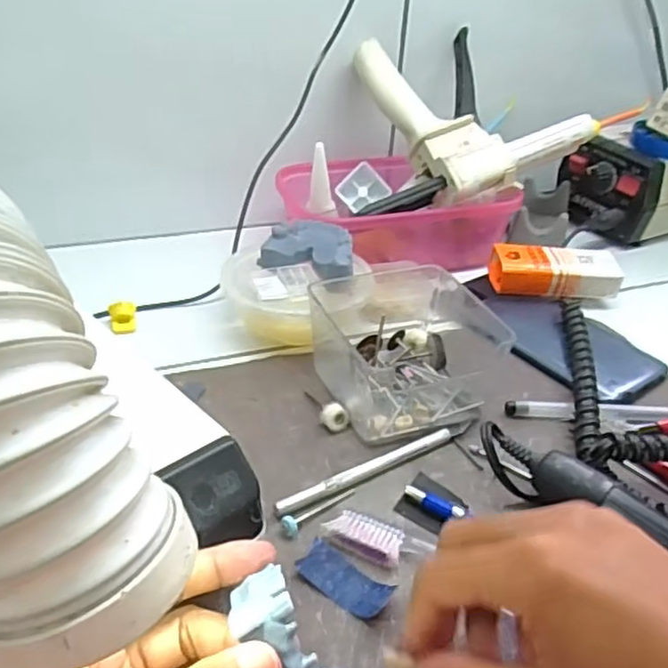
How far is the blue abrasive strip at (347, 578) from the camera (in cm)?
31.4
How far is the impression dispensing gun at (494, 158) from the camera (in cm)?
56.2
